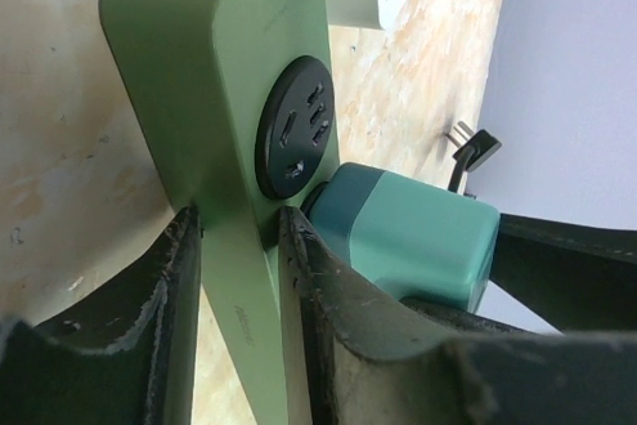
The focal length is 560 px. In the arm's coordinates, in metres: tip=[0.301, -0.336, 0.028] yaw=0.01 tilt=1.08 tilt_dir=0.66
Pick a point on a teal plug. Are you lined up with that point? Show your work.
Teal plug: pixel (408, 231)
Where the gripper would land, going straight down: (184, 203)
Offset right in the picture ≈ 0.019 m
Offset up in the picture ≈ 0.000 m
Picture right, in the arm's axes = (cos(yaw), sin(yaw)) = (cos(0.01), sin(0.01)) = (1.000, 0.010)
Picture up, in the arm's axes = (-sin(yaw), cos(yaw)) = (-0.010, 1.000)
Move = offset right * picture right + offset up * picture up = 0.019 * (1.000, 0.010) + 0.000 * (-0.010, 1.000) = (0.019, 0.000) m
Goal = tip + move = (0.301, -0.336) + (0.019, 0.000) = (0.320, -0.336) m
Length of the move = sqrt(0.019^2 + 0.000^2) = 0.019 m
Lined up (within 0.02 m)? 0.019 < 0.02, so yes
